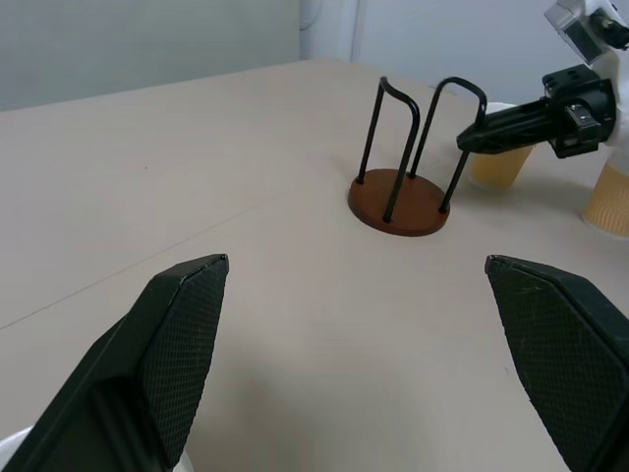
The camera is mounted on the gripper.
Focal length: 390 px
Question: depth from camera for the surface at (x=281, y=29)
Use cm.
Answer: 92.9

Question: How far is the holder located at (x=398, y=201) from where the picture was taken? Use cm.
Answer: 37.7

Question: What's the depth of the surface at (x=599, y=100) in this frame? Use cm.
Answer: 27.8

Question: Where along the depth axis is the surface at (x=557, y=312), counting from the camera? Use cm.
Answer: 7.3

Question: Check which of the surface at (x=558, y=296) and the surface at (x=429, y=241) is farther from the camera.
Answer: surface at (x=429, y=241)

